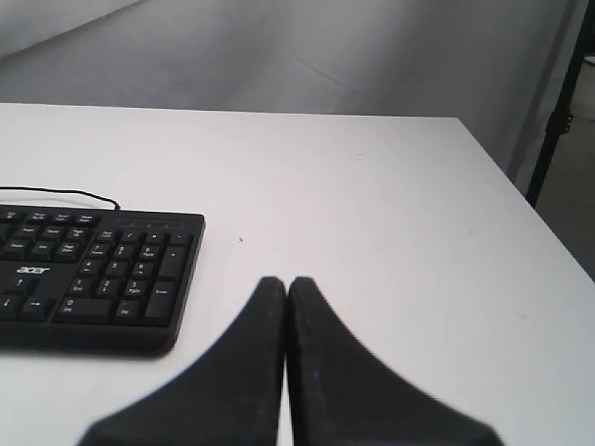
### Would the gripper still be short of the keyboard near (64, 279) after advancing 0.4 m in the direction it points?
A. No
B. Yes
A

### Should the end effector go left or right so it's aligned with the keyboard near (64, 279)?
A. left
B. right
A

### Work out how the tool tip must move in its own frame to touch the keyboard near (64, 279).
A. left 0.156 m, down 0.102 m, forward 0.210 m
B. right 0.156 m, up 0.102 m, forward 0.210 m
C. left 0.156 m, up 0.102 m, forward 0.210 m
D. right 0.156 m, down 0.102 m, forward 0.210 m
A

